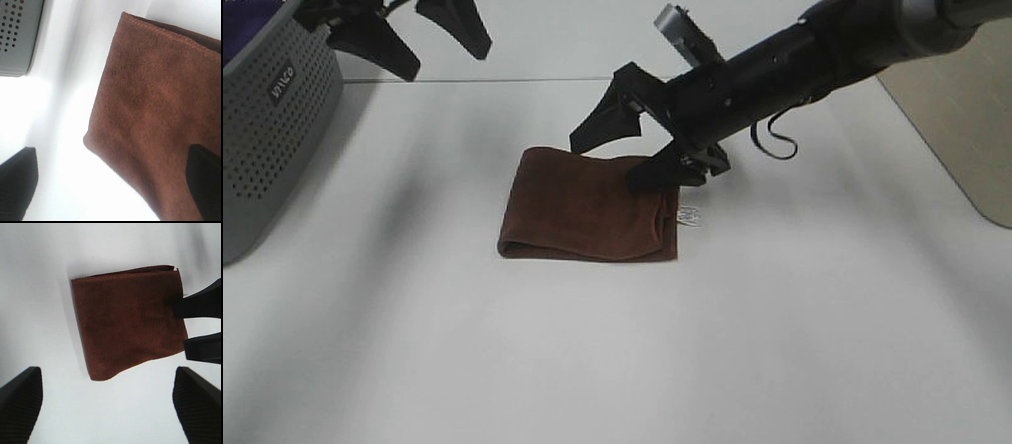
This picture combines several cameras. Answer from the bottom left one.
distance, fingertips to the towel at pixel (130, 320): 18.7 cm.
